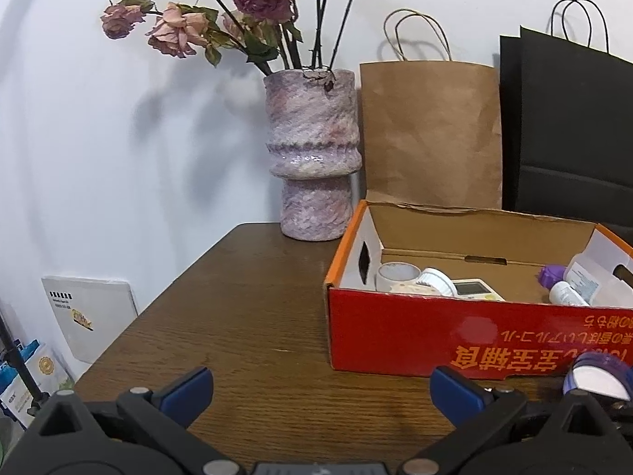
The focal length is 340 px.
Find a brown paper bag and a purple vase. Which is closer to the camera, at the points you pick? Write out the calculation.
Brown paper bag: at (432, 127), depth ≈ 42.2 cm
Purple vase: at (310, 106), depth ≈ 38.3 cm
Comparison: 38.3 < 42.2
Answer: purple vase
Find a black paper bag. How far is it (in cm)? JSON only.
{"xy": [576, 106], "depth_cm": 31.8}
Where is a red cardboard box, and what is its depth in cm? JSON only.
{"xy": [386, 334], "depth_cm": 22.0}
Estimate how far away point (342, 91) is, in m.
0.389
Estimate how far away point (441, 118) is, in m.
0.413
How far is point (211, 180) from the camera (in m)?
0.589
